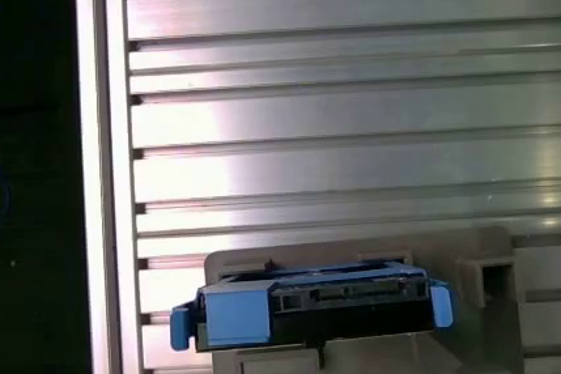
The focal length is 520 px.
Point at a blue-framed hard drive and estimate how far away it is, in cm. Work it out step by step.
Pixel: (314, 305)
Opposite edges: (172, 317), (452, 293)
Size in the image = √((452 - 172)² + (317 - 293)²) = 281 px
True size ≈ 11.2 cm
Distance = focal length · true size / size in the image = 520 · 11.2 / 281 = 20.7 cm
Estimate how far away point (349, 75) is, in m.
0.375
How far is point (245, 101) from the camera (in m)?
0.375
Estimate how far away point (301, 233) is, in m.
0.372
